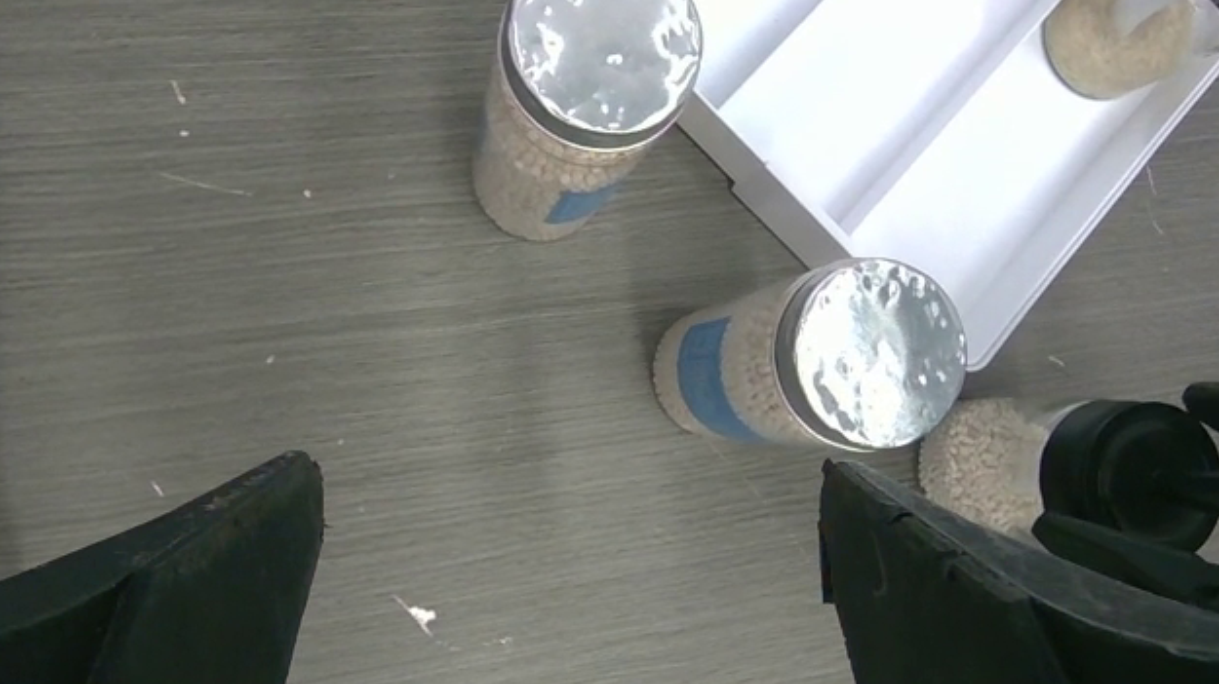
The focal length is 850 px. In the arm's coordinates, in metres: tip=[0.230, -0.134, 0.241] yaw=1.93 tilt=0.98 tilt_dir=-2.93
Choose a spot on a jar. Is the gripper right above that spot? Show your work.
Jar: pixel (603, 36)
Where the gripper would land: (467, 456)
Error right in the image ≈ 0.024 m
Error up in the image ≈ 0.118 m
Image right, in the arm's axes = (cos(yaw), sin(yaw)) = (cos(1.93), sin(1.93)) = (-0.352, 0.936)
Image up, in the arm's axes = (-sin(yaw), cos(yaw)) = (-0.936, -0.352)
Move = error right · image right + error up · image up = 0.024 · (-0.352, 0.936) + 0.118 · (-0.936, -0.352) = (-0.119, -0.019) m
Goal = tip + move = (0.230, -0.134) + (-0.119, -0.019) = (0.111, -0.153) m
Distance to move = √((-0.119)² + (-0.019)²) = 0.121 m
Lined up (within 0.02 m)? 0.121 ≥ 0.02, so no
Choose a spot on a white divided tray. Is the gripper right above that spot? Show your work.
White divided tray: pixel (902, 137)
Where the gripper would land: (467, 456)
Error right in the image ≈ 0.209 m
Error up in the image ≈ 0.155 m
Image right, in the arm's axes = (cos(yaw), sin(yaw)) = (cos(1.93), sin(1.93)) = (-0.352, 0.936)
Image up, in the arm's axes = (-sin(yaw), cos(yaw)) = (-0.936, -0.352)
Move = error right · image right + error up · image up = 0.209 · (-0.352, 0.936) + 0.155 · (-0.936, -0.352) = (-0.219, 0.141) m
Goal = tip + move = (0.230, -0.134) + (-0.219, 0.141) = (0.011, 0.007) m
Distance to move = √((-0.219)² + 0.141²) = 0.260 m
Lined up (within 0.02 m)? 0.260 ≥ 0.02, so no
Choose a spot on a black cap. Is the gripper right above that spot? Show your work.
Black cap: pixel (1132, 474)
Where the gripper would land: (467, 456)
Error right in the image ≈ 0.230 m
Error up in the image ≈ -0.006 m
Image right, in the arm's axes = (cos(yaw), sin(yaw)) = (cos(1.93), sin(1.93)) = (-0.352, 0.936)
Image up, in the arm's axes = (-sin(yaw), cos(yaw)) = (-0.936, -0.352)
Move = error right · image right + error up · image up = 0.230 · (-0.352, 0.936) + (-0.006) · (-0.936, -0.352) = (-0.075, 0.217) m
Goal = tip + move = (0.230, -0.134) + (-0.075, 0.217) = (0.155, 0.083) m
Distance to move = √((-0.075)² + 0.217²) = 0.230 m
Lined up (within 0.02 m)? 0.230 ≥ 0.02, so no
